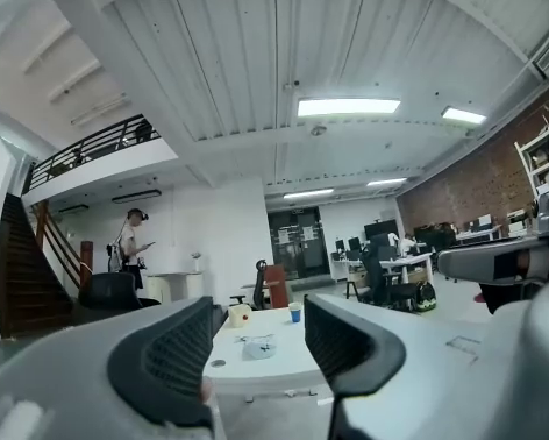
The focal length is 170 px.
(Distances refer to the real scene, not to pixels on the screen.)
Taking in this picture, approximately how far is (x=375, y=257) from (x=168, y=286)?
3390 millimetres

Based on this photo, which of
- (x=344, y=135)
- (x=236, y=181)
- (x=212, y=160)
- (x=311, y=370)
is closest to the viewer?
(x=311, y=370)

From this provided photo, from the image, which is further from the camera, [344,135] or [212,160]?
[212,160]

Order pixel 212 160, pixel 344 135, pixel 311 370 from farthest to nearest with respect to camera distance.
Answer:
pixel 212 160, pixel 344 135, pixel 311 370

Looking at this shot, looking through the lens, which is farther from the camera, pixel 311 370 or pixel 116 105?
pixel 116 105

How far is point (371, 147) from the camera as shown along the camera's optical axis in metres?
3.083

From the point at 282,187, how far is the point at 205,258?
244.0cm

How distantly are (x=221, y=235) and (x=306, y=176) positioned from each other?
2.377 meters

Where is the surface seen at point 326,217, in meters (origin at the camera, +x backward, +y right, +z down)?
(-5.080, 1.514, -0.079)

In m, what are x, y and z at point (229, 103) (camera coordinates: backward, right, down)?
(-1.733, -0.492, -1.350)

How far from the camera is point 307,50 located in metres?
1.234

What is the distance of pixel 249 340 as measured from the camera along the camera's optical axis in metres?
0.708

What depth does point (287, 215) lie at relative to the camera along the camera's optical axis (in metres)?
5.119

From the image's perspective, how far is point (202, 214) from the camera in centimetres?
329.4

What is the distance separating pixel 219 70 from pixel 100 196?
3.955 metres

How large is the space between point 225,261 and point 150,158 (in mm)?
2164

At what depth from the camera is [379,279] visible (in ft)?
7.082

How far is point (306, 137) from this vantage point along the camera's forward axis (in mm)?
2289

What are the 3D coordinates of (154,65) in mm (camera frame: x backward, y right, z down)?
(-1036, -1064, -1413)

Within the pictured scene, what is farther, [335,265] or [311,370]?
[335,265]

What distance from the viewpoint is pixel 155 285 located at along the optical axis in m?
2.477

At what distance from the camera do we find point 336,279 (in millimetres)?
4779

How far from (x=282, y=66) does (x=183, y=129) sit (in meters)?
1.372
